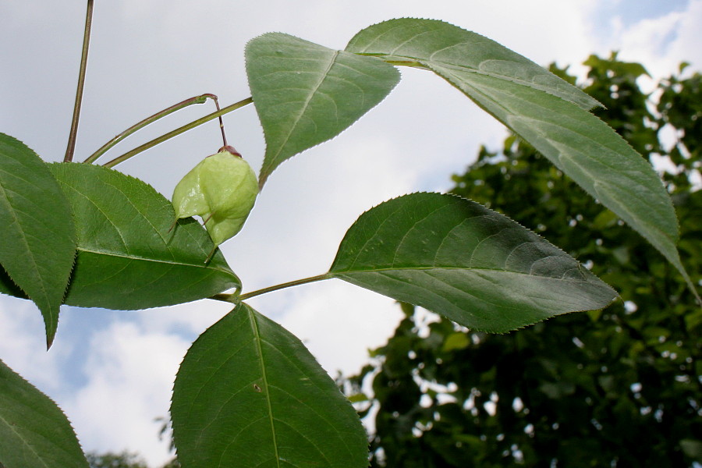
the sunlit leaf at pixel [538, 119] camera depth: 0.235 m
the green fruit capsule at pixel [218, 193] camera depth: 0.267 m
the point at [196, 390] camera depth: 0.264 m
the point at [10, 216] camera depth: 0.242 m
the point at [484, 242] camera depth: 0.277 m
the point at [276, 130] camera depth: 0.213 m
